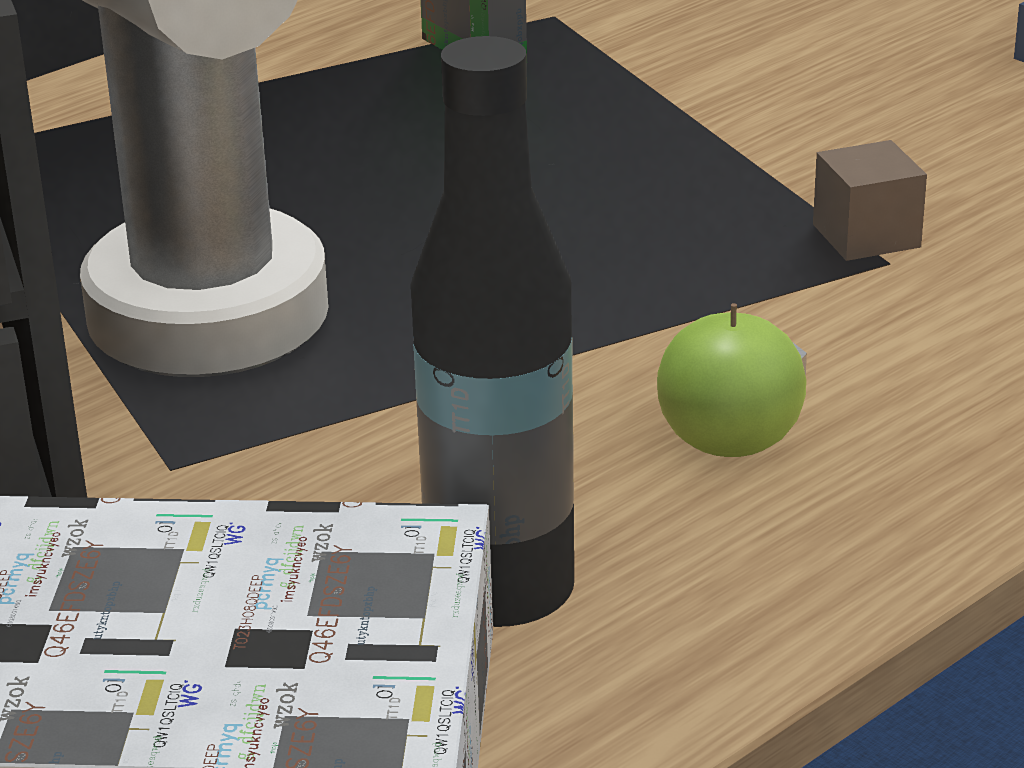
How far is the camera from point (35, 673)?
2.609 feet

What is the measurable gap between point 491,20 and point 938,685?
988mm

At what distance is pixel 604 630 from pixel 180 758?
8.32 inches

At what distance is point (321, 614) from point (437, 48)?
2.076ft

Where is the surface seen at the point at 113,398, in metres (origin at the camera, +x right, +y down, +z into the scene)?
(-0.182, 0.007, 1.062)

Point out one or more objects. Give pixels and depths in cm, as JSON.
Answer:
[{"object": "block", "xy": [869, 199], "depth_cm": 113.9}]

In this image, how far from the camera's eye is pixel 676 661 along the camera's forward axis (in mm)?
891

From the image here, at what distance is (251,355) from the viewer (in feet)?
3.515

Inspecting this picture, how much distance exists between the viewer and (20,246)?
886 mm

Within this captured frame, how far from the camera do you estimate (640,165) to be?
4.096ft

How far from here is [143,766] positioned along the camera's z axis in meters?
0.753

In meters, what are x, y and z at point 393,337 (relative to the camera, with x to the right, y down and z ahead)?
(-0.056, -0.022, 1.101)

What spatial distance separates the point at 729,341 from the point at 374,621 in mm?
239

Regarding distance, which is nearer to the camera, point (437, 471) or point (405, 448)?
point (437, 471)

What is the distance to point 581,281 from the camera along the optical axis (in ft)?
3.749

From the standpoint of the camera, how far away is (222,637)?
31.88 inches

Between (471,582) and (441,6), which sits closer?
(471,582)

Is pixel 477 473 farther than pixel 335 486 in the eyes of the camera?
No
